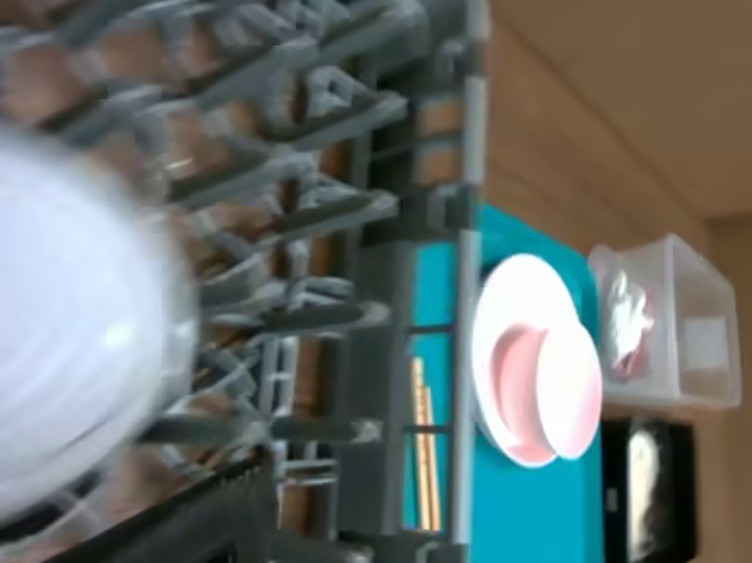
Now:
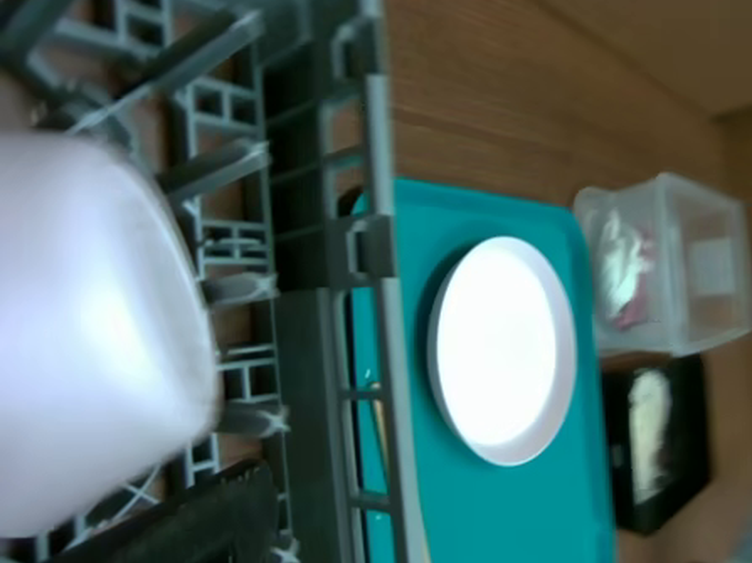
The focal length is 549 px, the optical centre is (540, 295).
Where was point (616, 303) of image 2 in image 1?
[620, 352]
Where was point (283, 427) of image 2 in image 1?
[381, 317]
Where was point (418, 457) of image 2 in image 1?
[439, 444]
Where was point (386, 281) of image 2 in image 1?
[463, 232]
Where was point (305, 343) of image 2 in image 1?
[379, 288]
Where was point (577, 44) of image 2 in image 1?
[599, 128]
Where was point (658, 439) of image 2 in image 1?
[648, 500]
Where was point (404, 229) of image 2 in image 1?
hidden
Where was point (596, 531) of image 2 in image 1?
out of view
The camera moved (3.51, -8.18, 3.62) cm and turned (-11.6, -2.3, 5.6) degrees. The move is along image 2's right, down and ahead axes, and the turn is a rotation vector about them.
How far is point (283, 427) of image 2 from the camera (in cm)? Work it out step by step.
Same point in image 1: (381, 317)
Lens distortion: small
With the camera's turn undone = (381, 317) rotated by (11.6, 2.3, -5.6) degrees = (401, 220)
Parallax in y = 220 − 427 = -207 px
Pixels from centre = 220 − 295 = -75 px
Depth = (focal length × move down − pixels from centre × move ahead) / parallax = (549 × (-8.18) − (-75) × 3.62) / (-207) = (-4490.82 − (-271.5)) / (-207) = -4219.32 / (-207) = 20.4 cm
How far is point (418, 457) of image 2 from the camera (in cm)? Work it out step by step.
Same point in image 1: (439, 444)
Lens distortion: small
With the camera's turn undone = (439, 444) rotated by (11.6, 2.3, -5.6) degrees = (474, 337)
Parallax in y = 337 − 457 = -120 px
Pixels from centre = 337 − 295 = 42 px
Depth = (focal length × move down − pixels from centre × move ahead) / parallax = (549 × (-8.18) − 42 × 3.62) / (-120) = (-4490.82 − 152.04) / (-120) = -4642.86 / (-120) = 38.7 cm
